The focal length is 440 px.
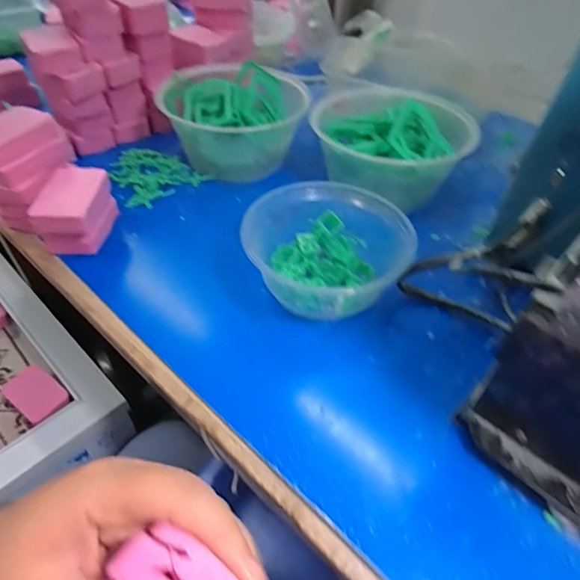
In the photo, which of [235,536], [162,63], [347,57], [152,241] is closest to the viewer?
[235,536]

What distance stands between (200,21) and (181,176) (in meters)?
0.218

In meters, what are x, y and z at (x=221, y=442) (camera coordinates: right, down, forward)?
(-0.045, 0.101, 0.292)

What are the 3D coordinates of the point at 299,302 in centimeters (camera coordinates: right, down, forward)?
(0.8, 1.0, 36.2)

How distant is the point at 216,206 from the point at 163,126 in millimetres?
195

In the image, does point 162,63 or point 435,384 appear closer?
point 435,384

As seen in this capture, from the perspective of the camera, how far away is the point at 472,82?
622 mm

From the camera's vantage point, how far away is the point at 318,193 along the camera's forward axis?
0.395 metres

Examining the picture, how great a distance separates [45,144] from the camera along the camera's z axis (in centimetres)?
39.7

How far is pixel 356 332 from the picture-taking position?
0.353m

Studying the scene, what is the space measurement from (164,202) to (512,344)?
1.199 feet

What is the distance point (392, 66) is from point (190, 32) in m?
0.314

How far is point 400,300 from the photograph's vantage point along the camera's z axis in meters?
0.371

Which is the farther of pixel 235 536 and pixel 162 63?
pixel 162 63

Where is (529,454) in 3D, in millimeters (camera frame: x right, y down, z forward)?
(147, 101, 270)

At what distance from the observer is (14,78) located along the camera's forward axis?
22.95 inches

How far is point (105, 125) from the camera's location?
515 millimetres

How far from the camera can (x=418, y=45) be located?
0.692 metres

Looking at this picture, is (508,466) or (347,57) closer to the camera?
(508,466)

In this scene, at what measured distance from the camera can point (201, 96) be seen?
47.7 cm

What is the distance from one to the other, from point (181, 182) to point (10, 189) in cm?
16.5

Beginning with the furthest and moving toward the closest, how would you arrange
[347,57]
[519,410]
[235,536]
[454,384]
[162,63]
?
[347,57] → [162,63] → [454,384] → [519,410] → [235,536]

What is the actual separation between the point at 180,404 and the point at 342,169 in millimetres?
289
